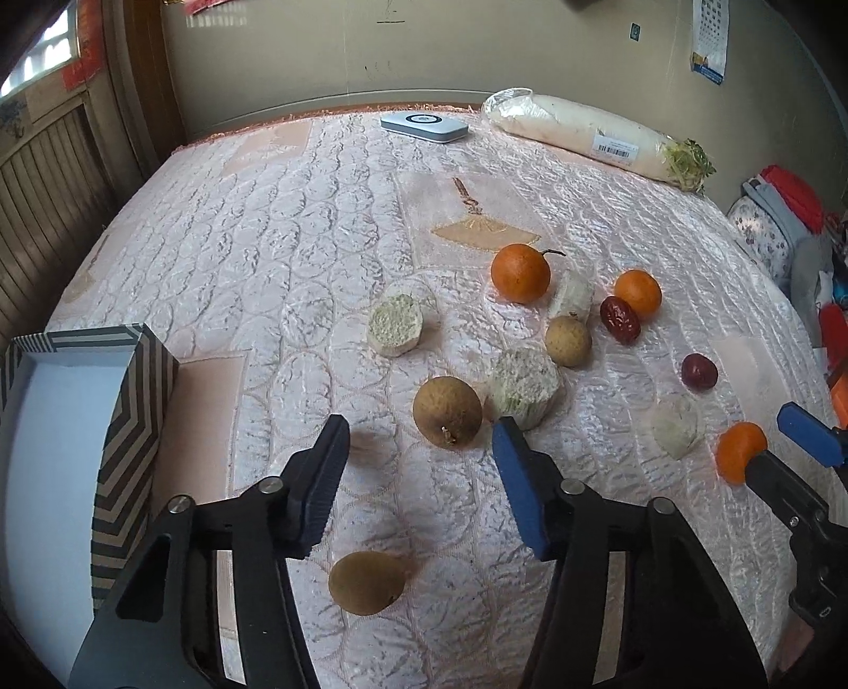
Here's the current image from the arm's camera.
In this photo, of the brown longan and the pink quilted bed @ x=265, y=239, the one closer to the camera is the brown longan.
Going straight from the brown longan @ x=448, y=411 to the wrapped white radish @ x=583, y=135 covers 36.9 centimeters.
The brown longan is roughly 2.8 centimeters across.
